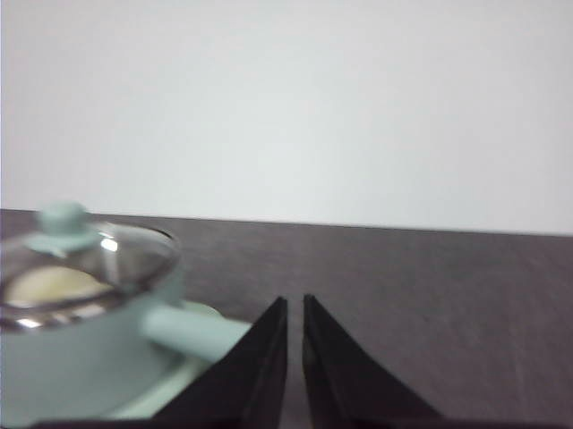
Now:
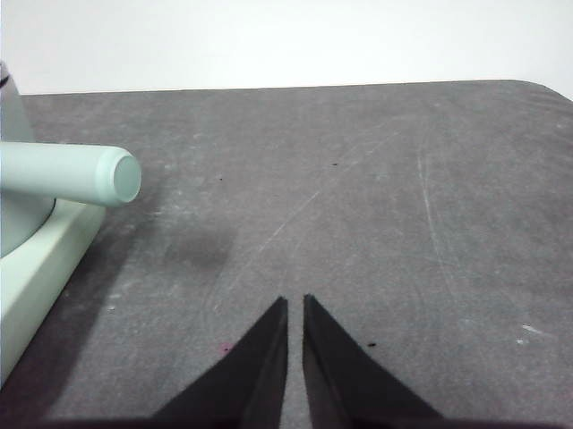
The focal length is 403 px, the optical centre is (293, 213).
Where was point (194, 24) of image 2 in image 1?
[305, 172]
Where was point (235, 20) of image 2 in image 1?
[340, 170]
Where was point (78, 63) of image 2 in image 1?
[207, 196]
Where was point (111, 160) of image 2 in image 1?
hidden
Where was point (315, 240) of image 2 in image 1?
hidden
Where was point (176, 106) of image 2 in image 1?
[282, 240]
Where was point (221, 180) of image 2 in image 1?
hidden
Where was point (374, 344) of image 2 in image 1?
out of view
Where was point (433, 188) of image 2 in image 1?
[531, 363]
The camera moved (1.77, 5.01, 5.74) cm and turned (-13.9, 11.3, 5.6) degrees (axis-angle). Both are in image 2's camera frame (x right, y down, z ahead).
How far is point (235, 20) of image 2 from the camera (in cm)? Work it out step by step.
Match in image 1: (340, 170)
Lens distortion: small
With the camera's turn undone = (340, 170) rotated by (13.9, -11.3, -5.6) degrees = (251, 66)
Parallax in y = 66 − 20 = 46 px
Pixels from centre = 66 − 213 = -147 px
Depth = (focal length × move down − pixels from centre × move ahead) / parallax = (403 × 5.01 − (-147) × 5.74) / 46 = (2019.03 − (-843.78)) / 46 = 2862.81 / 46 = 62.2 cm
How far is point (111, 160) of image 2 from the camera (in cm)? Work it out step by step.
Match in image 1: hidden, so can't triangulate
Estimated depth ≈ 20.0 cm
